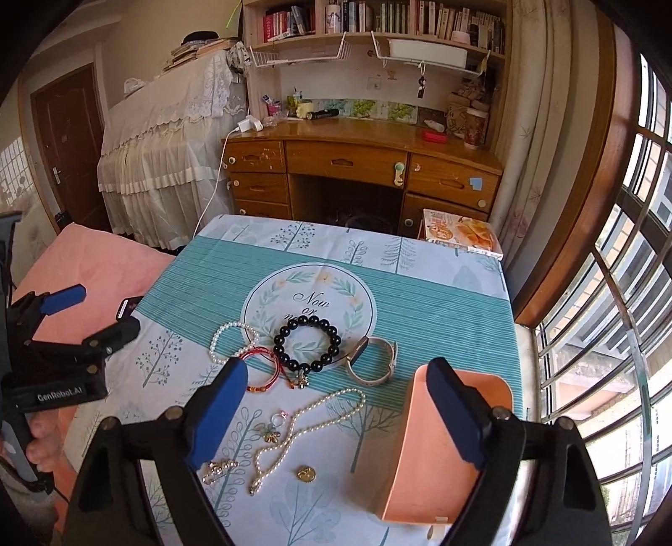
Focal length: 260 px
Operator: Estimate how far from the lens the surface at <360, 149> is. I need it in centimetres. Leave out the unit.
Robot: 83.1
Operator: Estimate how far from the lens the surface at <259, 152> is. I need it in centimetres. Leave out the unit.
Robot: 95.4
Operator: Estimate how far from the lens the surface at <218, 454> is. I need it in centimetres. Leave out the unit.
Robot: 23.4
